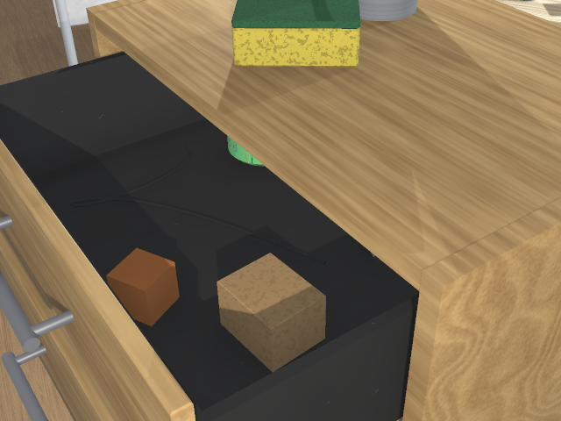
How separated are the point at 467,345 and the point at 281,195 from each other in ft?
0.952

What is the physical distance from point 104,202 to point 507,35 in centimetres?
38.7

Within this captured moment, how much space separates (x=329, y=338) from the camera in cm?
53.0

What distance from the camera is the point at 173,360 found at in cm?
51.6

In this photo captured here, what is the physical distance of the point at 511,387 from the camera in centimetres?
49.4

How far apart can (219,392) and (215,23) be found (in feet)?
1.097

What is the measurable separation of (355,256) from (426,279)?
222mm

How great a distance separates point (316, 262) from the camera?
0.598m

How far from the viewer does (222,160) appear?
0.724m

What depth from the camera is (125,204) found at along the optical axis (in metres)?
0.668

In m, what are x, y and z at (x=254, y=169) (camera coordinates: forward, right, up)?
(0.710, -0.025, 0.040)

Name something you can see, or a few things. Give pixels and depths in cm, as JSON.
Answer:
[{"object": "box", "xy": [272, 310], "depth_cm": 49.2}]

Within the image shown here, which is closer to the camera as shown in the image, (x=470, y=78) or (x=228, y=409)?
(x=228, y=409)

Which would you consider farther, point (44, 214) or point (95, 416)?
point (95, 416)

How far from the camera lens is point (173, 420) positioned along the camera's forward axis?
13.23 inches

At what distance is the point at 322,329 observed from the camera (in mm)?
521

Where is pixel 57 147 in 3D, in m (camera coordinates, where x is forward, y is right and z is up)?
(0.707, -0.217, 0.061)

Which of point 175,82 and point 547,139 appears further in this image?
point 175,82
